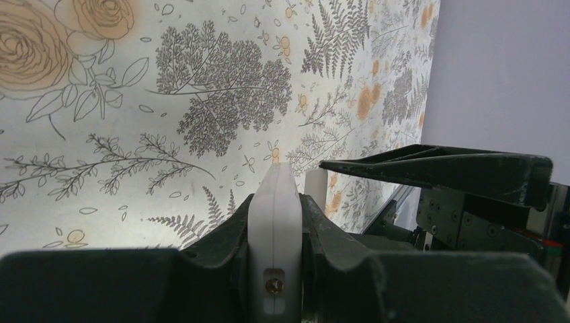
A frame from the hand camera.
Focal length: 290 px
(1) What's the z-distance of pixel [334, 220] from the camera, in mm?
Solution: 411 mm
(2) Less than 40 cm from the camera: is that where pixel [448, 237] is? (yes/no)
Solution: Yes
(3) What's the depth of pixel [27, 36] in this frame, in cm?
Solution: 11.9 cm
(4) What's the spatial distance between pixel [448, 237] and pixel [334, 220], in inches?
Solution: 9.2 in
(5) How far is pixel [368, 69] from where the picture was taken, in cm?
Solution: 39.1 cm
